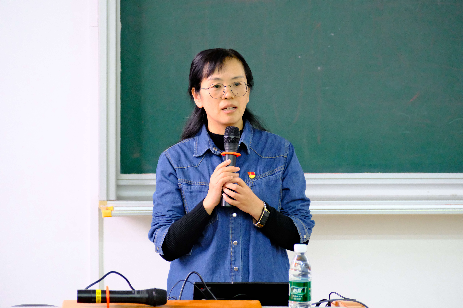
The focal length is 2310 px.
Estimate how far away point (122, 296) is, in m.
6.055
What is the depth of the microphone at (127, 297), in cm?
608.0
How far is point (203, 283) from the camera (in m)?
6.375
